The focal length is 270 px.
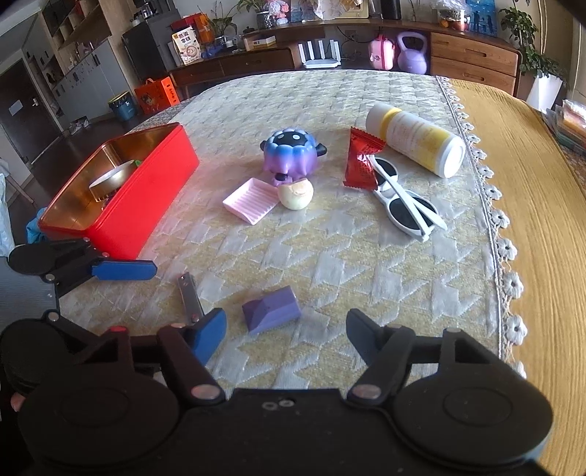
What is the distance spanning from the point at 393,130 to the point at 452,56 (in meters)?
1.35

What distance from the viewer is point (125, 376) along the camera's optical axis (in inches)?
2.10

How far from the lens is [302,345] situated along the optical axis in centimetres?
16.6

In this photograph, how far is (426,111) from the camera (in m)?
0.31

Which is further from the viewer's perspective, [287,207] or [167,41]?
[167,41]

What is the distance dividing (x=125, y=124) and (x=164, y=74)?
0.72 metres

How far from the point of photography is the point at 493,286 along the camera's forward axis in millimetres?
157

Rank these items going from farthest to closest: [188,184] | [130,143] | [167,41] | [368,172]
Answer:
[167,41]
[130,143]
[188,184]
[368,172]

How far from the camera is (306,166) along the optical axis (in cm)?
24.0

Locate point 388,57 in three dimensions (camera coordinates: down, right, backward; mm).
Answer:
(-1066, 556, -1159)

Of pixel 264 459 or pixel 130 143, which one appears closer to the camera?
pixel 264 459

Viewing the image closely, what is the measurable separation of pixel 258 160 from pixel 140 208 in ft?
0.47

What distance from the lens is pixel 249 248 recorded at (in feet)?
0.73

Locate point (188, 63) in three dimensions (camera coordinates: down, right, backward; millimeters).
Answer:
(-1489, -797, -1707)

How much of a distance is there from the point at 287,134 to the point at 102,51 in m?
3.16

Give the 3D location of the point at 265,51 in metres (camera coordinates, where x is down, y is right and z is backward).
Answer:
(-1.274, -0.140, -1.412)

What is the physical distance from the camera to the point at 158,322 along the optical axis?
0.20 metres

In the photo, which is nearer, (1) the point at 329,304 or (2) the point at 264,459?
(2) the point at 264,459

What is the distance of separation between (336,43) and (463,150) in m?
1.61

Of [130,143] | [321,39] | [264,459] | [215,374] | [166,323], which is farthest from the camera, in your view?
[321,39]

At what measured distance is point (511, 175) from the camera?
216 mm

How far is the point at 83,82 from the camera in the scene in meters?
2.25

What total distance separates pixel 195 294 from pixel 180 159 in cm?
17.9
